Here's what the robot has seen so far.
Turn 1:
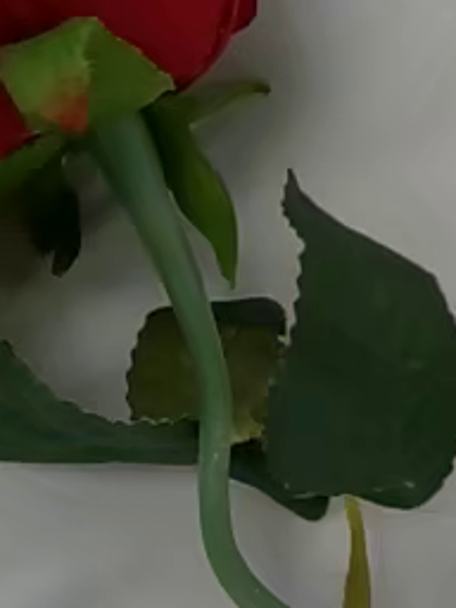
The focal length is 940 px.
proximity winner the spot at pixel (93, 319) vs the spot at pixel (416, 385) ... The spot at pixel (416, 385).
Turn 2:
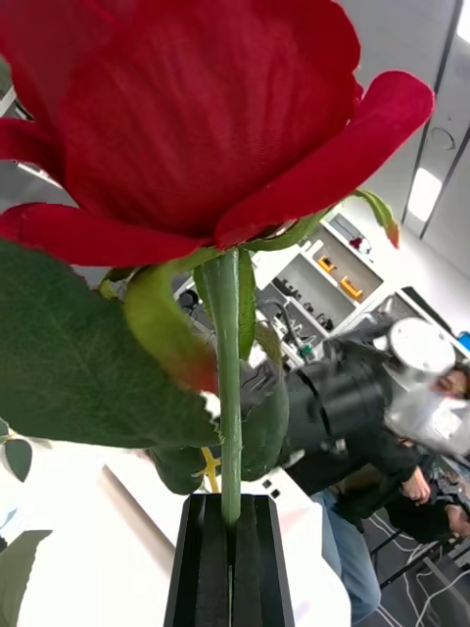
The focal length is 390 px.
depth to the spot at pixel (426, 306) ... 172 inches.
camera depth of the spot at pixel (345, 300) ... 176 inches.
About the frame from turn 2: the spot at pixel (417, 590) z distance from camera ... 114 inches.
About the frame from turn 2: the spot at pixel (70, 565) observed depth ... 17 inches.
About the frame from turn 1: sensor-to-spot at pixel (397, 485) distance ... 6 inches.
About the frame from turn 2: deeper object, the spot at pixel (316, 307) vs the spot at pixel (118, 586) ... The spot at pixel (316, 307).
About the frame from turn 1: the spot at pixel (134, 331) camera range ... 6 inches.
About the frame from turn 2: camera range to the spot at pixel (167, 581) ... 20 inches.
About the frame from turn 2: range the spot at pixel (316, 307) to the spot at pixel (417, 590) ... 108 inches.
